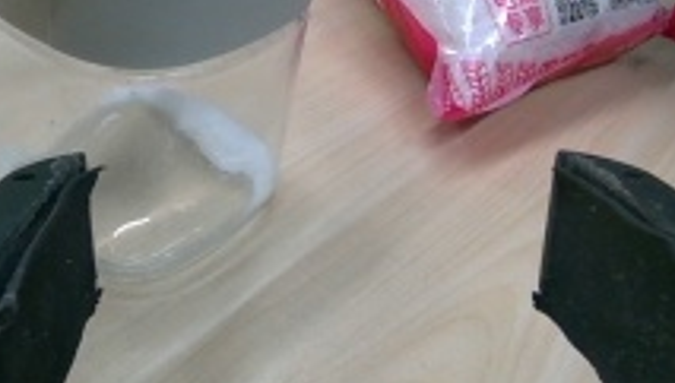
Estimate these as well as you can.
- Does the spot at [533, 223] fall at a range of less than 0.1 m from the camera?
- No.
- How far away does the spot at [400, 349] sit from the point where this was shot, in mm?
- The depth is 181 mm.
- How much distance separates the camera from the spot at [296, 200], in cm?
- 21.5 cm.
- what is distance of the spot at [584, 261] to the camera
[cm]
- Approximately 9.4 cm.
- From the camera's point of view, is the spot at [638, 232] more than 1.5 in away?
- Yes.
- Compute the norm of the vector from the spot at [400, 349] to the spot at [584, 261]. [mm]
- About 94 mm.
